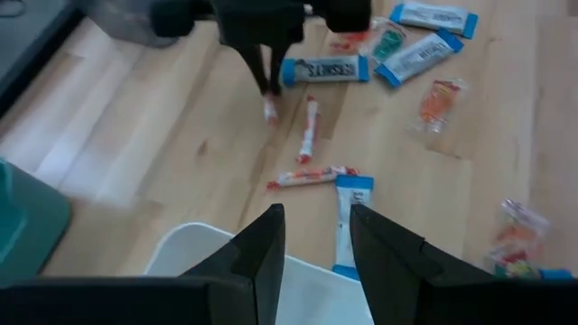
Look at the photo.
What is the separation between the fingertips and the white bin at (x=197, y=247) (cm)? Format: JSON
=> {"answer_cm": 13}
